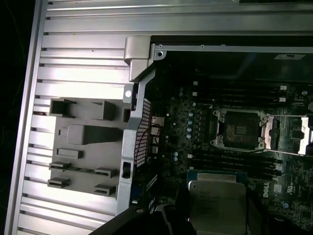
Prompt: How far is the cpu at pixel (216,200) from where the picture was taken? (in centimetres)
Response: 11.9 centimetres

Prompt: How far is the spot at (243,162) from where the picture was taken? (in centimetres)
Response: 33.2 centimetres

Prompt: How far is the spot at (100,14) from where the picture was taken? (in centimetres)
Response: 42.2 centimetres

Prompt: How far is the spot at (195,46) from where the picture was taken? (in centimetres)
Response: 22.1 centimetres

